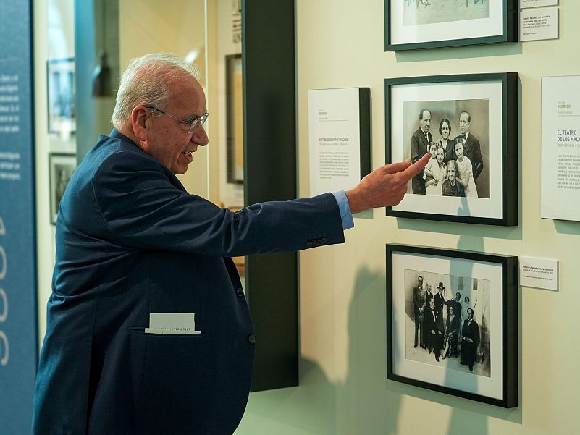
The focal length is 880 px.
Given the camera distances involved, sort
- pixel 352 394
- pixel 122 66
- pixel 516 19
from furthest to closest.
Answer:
1. pixel 122 66
2. pixel 352 394
3. pixel 516 19

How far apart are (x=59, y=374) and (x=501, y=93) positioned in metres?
1.42

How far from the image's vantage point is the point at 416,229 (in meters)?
2.60

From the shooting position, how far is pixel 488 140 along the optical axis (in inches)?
92.1

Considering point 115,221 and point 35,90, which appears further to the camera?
point 35,90

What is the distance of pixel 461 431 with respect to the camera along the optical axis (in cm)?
251

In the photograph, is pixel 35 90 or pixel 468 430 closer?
pixel 468 430

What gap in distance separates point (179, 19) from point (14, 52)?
135cm

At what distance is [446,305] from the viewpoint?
8.23 feet

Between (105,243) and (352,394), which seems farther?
(352,394)

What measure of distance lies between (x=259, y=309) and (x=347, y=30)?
97 centimetres

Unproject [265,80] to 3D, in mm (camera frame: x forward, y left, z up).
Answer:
(2912, 82, 454)

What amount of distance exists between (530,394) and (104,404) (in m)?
1.14

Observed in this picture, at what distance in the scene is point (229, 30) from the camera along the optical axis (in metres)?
3.32

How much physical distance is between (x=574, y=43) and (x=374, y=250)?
0.91 metres

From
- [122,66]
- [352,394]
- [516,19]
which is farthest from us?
[122,66]

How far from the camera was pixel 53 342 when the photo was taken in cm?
246

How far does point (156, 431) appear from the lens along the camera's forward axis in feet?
7.90

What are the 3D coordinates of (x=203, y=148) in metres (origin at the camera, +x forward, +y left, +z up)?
(3.25, 0.32, 0.25)

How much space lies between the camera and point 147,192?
2258mm

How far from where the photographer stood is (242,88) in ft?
9.48

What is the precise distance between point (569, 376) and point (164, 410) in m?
1.07

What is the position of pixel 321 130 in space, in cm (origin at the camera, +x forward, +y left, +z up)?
(287, -10, 28)
